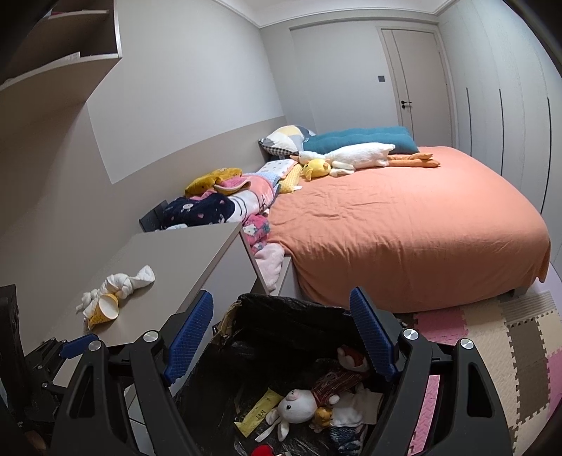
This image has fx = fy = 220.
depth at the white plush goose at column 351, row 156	1.440 m
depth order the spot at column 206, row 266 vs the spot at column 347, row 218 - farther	the spot at column 347, row 218
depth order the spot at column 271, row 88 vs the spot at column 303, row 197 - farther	the spot at column 271, row 88
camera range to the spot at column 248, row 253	0.575 m
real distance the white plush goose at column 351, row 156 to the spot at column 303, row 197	0.544 m
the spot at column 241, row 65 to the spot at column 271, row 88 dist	0.784 m
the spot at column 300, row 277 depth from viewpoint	0.944 m
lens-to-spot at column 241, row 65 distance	1.540 m
